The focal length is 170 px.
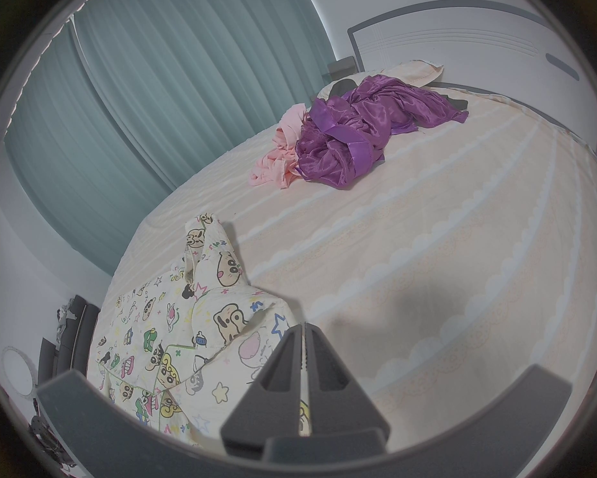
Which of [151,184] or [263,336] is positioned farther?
[151,184]

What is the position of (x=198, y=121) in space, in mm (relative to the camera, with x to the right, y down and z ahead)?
(-764, -893, 986)

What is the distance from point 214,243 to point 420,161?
336mm

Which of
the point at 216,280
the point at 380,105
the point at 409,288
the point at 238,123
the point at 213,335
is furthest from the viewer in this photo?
the point at 238,123

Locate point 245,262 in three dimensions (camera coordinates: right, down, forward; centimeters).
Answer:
(-7.3, 3.2, 22.3)

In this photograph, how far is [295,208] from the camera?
9.97 inches

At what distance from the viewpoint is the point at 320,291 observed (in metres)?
0.16

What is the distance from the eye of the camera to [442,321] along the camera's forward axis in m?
0.10

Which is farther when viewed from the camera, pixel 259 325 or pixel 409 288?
pixel 259 325

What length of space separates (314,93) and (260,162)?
1.36 meters

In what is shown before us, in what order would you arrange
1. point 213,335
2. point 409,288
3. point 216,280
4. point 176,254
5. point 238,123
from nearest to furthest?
1. point 409,288
2. point 213,335
3. point 216,280
4. point 176,254
5. point 238,123

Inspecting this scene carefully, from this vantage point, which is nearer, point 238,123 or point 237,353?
point 237,353

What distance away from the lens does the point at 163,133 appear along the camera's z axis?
36.38 inches

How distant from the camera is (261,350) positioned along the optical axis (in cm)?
13.5

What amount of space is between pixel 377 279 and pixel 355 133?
215 mm

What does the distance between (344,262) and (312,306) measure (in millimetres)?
55

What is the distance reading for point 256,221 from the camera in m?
0.27

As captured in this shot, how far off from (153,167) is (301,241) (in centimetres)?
156.3

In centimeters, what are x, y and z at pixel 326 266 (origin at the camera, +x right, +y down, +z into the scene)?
(2.9, 2.9, 17.2)

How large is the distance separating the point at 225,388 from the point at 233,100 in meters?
1.53

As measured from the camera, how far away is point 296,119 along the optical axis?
0.32m

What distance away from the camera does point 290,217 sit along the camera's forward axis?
0.804 ft

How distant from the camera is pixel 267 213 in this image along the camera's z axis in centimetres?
27.6
